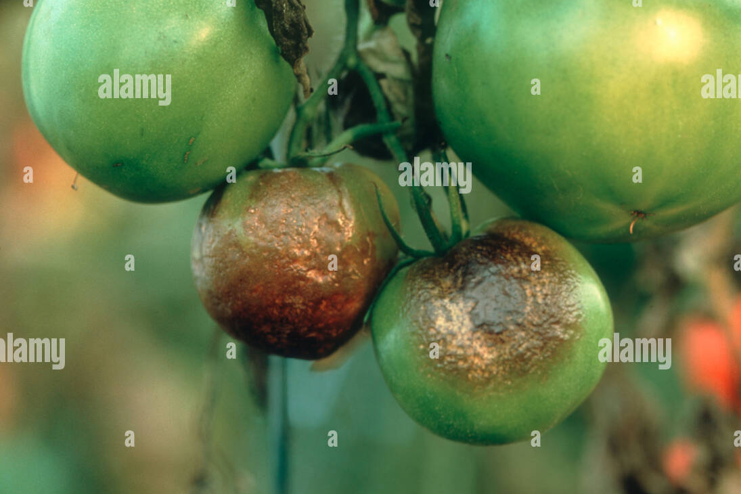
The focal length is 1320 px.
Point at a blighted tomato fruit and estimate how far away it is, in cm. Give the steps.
Position in the image: (494, 334)
Opposite edges: (386, 381), (601, 285)
Apparent size = sqrt((601 - 386)**2 + (381 - 285)**2) = 235 px
Physical size ~ 5.2 cm
Depth = focal length * physical size / apparent size = 1320 * 5.2 / 235 = 29.2 cm
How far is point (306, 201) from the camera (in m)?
0.297
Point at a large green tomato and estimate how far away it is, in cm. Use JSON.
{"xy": [616, 62], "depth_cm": 27.2}
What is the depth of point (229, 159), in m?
0.299
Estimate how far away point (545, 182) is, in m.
0.289
